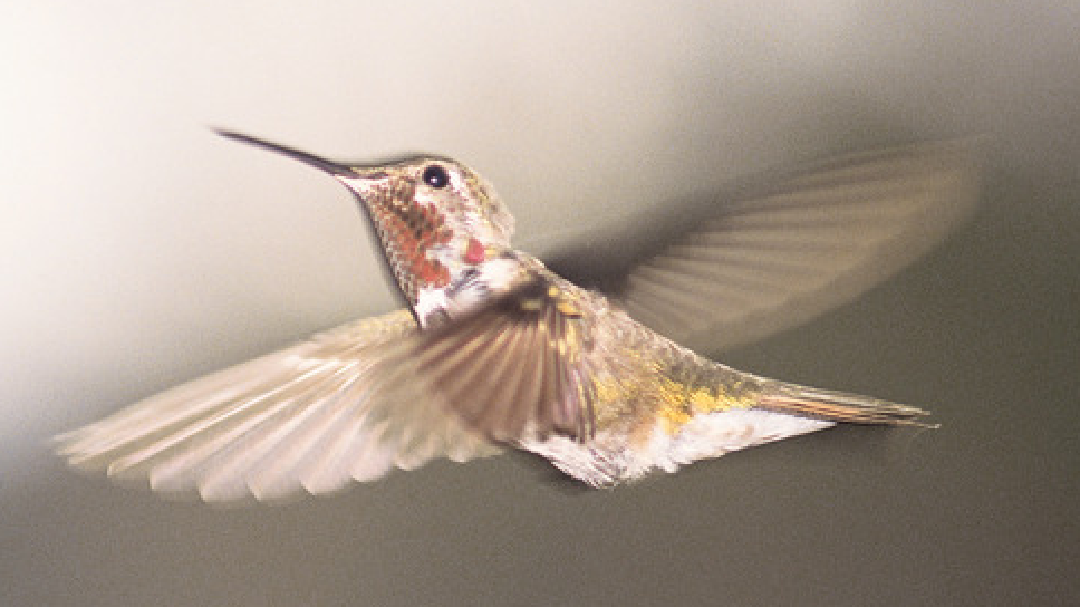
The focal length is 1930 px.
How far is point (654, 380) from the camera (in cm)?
26.0
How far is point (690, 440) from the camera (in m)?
0.260
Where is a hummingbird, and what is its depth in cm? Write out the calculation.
Position in the image: (545, 338)
Opposite edges: (63, 451), (967, 204)
Size in the image = sqrt((967 - 63)^2 + (451 - 204)^2) = 937 px
Physical size: about 11.6 cm
Distance = focal length * physical size / size in the image = 1930 * 11.6 / 937 = 23.9 cm
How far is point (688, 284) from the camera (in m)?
0.265
